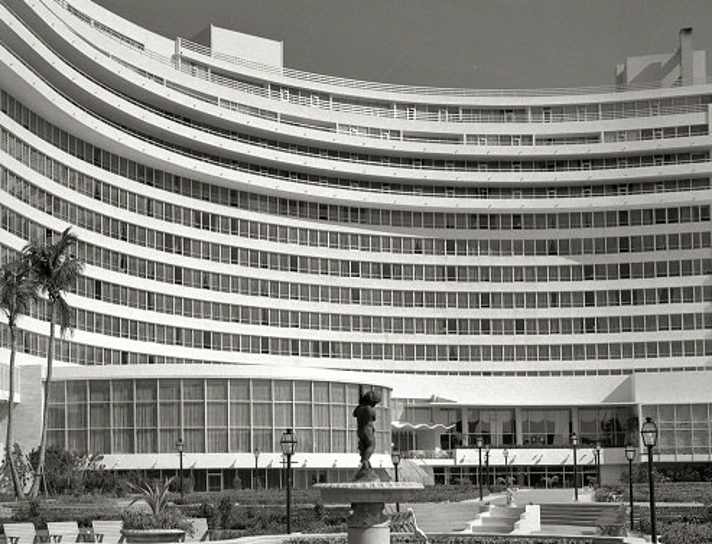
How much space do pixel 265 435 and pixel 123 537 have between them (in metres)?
46.1

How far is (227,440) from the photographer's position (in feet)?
245

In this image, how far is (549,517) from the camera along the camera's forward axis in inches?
2306

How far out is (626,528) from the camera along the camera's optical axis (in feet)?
135

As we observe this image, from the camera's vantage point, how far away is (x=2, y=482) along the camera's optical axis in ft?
217

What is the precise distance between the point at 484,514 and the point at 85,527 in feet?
76.2

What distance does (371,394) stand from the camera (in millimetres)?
19687

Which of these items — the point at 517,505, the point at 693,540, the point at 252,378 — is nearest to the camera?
the point at 693,540

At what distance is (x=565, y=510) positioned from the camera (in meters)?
58.7

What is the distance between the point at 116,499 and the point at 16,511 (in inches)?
427

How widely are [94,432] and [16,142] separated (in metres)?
19.8

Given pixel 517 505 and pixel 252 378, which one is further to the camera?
pixel 252 378

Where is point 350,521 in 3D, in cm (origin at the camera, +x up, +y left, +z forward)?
(-395, 10, 1911)

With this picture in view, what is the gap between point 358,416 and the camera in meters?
20.3

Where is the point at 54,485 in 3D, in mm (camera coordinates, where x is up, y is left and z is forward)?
(-11718, 16486, 64652)

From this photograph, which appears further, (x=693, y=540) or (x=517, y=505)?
(x=517, y=505)

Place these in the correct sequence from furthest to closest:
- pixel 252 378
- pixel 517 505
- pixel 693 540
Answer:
pixel 252 378 > pixel 517 505 > pixel 693 540

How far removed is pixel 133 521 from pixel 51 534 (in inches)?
116

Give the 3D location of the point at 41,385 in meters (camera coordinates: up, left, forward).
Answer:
(-7.21, 19.87, 74.80)

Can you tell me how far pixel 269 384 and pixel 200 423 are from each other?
5095mm

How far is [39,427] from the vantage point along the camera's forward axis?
2898 inches

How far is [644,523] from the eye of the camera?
1707 inches
